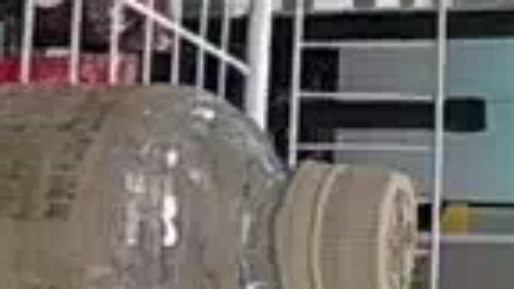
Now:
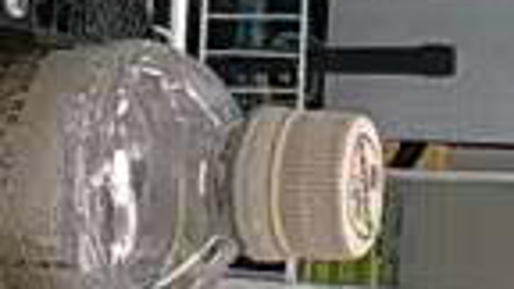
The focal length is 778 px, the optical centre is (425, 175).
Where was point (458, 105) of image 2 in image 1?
[479, 162]
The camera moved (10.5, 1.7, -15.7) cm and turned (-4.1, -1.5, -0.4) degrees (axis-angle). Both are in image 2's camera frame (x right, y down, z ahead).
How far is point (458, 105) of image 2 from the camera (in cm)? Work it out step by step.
In image 1: (479, 162)
Lens distortion: small
Without the rotation = (479, 162) rotated by (4.1, 1.5, 0.4) degrees = (500, 107)
Disparity in x = 500 - 458 = 42 px
Pixels from centre = 500 - 425 = 75 px
Depth = (focal length * move right - pixels from centre * move ahead) / disparity = (778 * 10.5 - 75 * (-15.7)) / 42 = (8169 - (-1177.5)) / 42 = 9346.5 / 42 = 222.5 cm
